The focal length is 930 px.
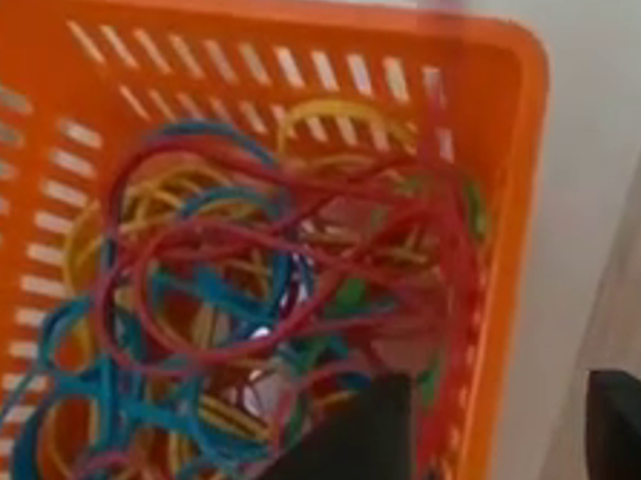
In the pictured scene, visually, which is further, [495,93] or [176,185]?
[176,185]

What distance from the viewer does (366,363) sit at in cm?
19.4

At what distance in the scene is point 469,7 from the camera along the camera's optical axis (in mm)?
215

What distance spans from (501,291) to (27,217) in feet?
0.342

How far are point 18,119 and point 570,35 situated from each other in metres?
0.120

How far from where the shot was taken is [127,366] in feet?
0.649

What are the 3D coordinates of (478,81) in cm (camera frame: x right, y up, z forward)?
(2.8, 2.8, 16.3)

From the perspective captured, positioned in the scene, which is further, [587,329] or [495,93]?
[587,329]

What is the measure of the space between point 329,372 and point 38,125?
0.079m

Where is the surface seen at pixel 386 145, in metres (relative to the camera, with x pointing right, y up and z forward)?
(0.014, 0.020, 0.193)

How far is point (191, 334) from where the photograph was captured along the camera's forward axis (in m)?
0.203

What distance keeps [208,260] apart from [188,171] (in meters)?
0.021

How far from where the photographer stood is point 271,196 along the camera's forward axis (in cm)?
20.1

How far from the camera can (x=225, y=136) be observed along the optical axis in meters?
0.203

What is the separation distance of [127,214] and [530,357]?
0.093 metres

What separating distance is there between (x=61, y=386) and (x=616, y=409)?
0.460 feet

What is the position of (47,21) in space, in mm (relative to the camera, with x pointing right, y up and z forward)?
(-51, 41, 183)

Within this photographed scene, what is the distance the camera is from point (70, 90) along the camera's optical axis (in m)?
0.200

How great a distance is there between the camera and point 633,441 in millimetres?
85

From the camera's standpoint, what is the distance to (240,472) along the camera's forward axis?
195 millimetres
